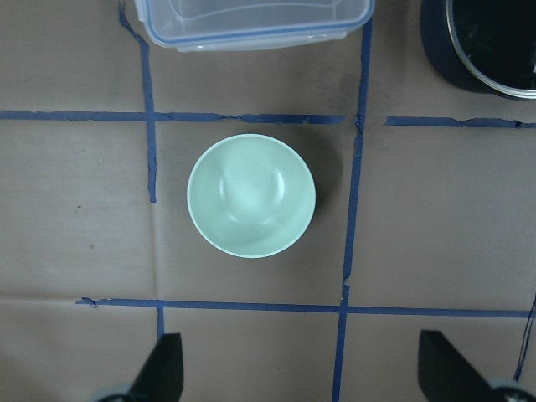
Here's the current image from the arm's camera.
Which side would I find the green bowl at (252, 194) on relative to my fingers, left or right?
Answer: Left.
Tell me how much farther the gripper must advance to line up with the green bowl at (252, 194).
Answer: 303mm.
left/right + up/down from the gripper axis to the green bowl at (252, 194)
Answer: 34mm to the left, 38mm up.
